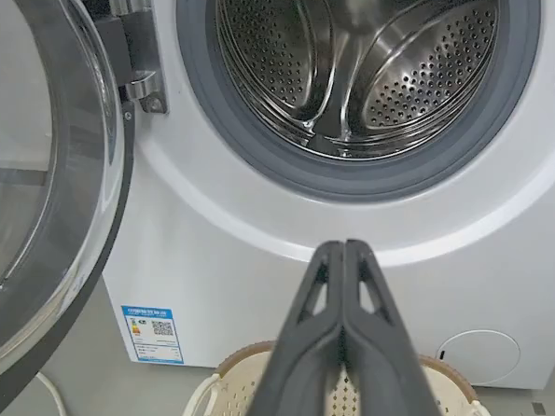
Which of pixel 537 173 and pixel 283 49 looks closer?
pixel 537 173

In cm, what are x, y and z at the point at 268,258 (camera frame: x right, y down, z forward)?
(-1.2, 6.2, 55.2)

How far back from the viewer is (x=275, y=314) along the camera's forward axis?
1.956 ft

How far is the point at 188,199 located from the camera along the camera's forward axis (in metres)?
0.536

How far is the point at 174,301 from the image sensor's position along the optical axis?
0.616m

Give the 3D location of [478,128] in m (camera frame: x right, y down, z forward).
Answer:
(0.202, -0.082, 0.442)

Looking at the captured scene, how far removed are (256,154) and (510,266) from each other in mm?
317

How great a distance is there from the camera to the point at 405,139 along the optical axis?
50.4 centimetres

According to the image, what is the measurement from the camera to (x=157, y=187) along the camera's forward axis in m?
0.533

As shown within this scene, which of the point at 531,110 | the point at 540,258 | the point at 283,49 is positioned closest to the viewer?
the point at 531,110

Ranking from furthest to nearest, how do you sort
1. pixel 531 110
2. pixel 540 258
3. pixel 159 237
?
pixel 159 237 → pixel 540 258 → pixel 531 110

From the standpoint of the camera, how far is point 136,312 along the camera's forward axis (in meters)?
0.641

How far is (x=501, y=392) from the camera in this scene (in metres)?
0.629

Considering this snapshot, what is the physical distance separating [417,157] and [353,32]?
1.168 ft

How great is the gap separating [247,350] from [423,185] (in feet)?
0.917

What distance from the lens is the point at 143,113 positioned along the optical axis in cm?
50.7

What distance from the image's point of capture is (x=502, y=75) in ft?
1.361

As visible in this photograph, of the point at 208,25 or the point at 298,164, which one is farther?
the point at 298,164

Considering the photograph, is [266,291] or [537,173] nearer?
[537,173]

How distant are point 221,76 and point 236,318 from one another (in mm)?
308

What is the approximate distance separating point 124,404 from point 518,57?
2.191 ft

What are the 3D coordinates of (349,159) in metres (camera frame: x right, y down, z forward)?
(0.081, -0.056, 0.520)

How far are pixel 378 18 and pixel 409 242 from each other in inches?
15.61
